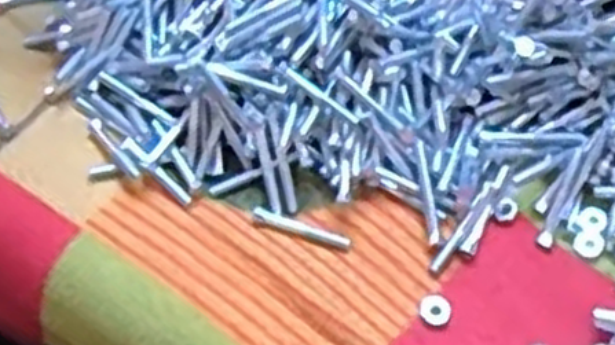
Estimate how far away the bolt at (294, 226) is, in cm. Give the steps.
Opposite edges: (249, 213), (351, 245)
Real span ~ 5.9 cm
Span in pixels = sqrt((351 - 249)**2 + (245 - 213)**2) = 107 px
Focal length ~ 970 px
Distance = focal length * real span / span in pixels = 970 * 5.9 / 107 = 53.5 cm
